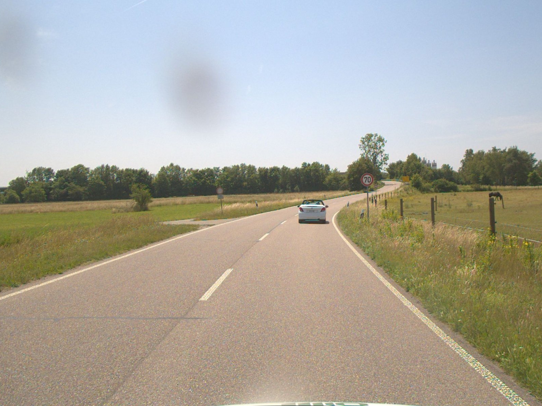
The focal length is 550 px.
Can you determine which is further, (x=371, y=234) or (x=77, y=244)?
(x=371, y=234)

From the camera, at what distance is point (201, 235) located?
22.8 meters

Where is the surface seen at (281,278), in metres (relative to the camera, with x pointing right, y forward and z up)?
(0.22, 10.92, -1.44)

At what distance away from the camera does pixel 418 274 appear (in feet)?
32.8

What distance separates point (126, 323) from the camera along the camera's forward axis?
6.95 meters

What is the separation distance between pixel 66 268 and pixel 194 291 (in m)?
4.24

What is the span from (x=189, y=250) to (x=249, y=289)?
737cm

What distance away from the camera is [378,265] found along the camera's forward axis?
42.1 feet

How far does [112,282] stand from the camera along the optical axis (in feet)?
34.2

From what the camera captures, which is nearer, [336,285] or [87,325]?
[87,325]

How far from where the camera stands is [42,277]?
1088 cm

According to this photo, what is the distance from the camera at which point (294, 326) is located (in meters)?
6.73

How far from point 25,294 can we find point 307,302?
4.74 meters

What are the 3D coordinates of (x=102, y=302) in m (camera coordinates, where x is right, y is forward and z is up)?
(-2.55, 8.41, -1.44)

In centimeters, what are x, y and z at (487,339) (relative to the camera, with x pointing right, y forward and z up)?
(233, 578, -140)

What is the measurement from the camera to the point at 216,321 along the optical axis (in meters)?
7.02

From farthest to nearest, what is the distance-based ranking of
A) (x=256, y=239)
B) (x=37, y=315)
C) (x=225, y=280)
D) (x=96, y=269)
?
(x=256, y=239) > (x=96, y=269) > (x=225, y=280) > (x=37, y=315)

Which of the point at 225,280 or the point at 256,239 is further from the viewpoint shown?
the point at 256,239

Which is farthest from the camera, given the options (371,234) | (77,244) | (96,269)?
(371,234)

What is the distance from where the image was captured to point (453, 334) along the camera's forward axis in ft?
20.9

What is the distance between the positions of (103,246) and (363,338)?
11.0 m

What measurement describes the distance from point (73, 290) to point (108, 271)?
2.28m

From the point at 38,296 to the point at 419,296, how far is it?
6.15m
